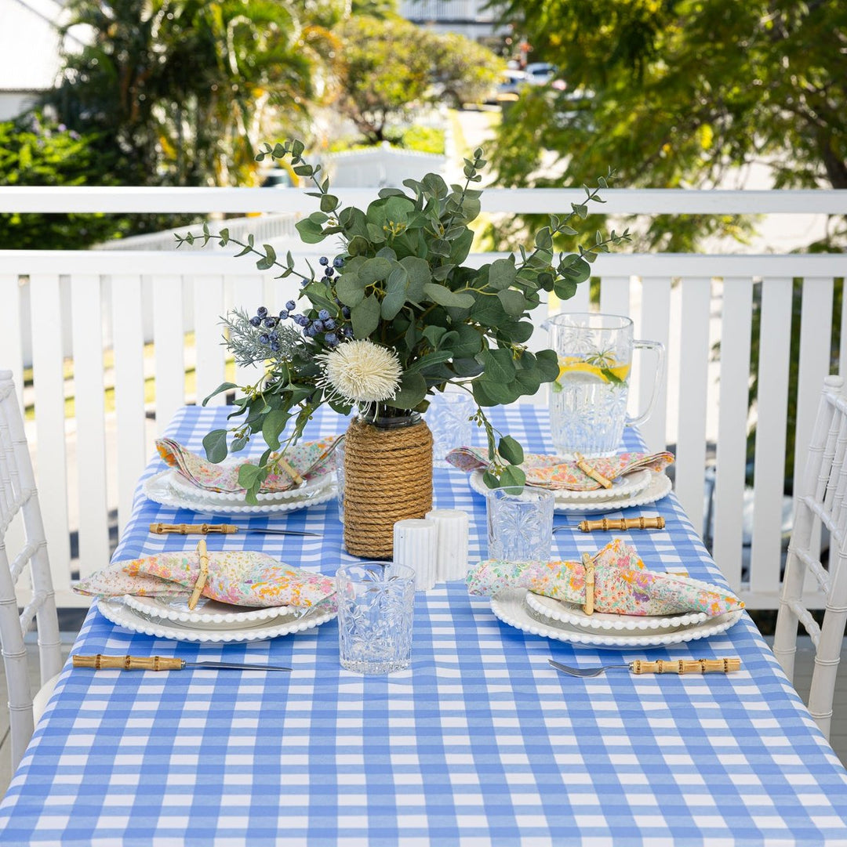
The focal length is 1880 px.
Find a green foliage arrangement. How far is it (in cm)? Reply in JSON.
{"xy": [398, 313], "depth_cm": 220.7}
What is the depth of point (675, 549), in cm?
236.3
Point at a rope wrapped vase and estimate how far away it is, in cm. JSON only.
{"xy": [384, 481], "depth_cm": 230.8}
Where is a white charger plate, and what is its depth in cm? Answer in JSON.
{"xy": [599, 638], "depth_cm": 204.3}
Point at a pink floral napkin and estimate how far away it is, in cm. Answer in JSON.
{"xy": [609, 584], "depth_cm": 211.9}
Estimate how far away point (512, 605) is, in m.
2.15
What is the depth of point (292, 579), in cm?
214.0
